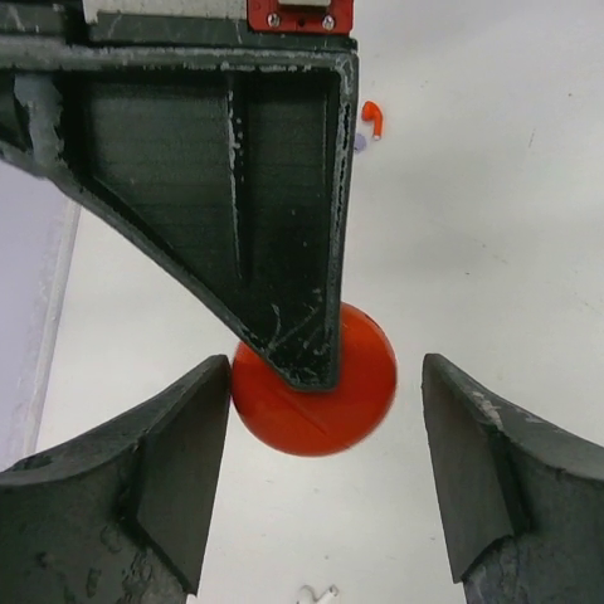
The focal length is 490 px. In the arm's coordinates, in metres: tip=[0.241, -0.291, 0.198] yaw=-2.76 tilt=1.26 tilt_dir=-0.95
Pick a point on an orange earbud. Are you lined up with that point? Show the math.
Orange earbud: pixel (370, 113)
Where the gripper would land, going straight down: (324, 364)
Error right in the image ≈ -0.078 m, after correcting for the viewing angle (in raw pixels, the point is right of the landing spot)
Error up in the image ≈ 0.234 m
Image right, in the arm's axes = (cos(yaw), sin(yaw)) = (cos(-2.76), sin(-2.76)) = (-0.928, -0.372)
Image up, in the arm's axes = (-sin(yaw), cos(yaw)) = (0.372, -0.928)
Move = error right * image right + error up * image up = -0.078 * (-0.928, -0.372) + 0.234 * (0.372, -0.928) = (0.159, -0.188) m
New position = tip + move = (0.241, -0.291) + (0.159, -0.188) = (0.400, -0.479) m
Distance to move = sqrt(0.159^2 + (-0.188)^2) = 0.246 m
Lined up (within 0.02 m)? 0.246 >= 0.02, so no
